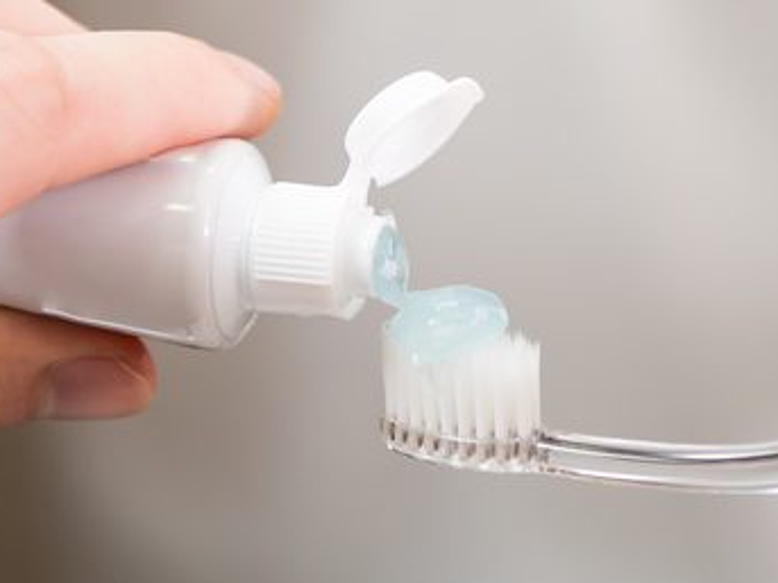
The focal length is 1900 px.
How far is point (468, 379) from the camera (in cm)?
24.0
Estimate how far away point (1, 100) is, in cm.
20.9
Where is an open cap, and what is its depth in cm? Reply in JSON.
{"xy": [343, 216], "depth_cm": 22.3}
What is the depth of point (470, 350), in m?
0.239
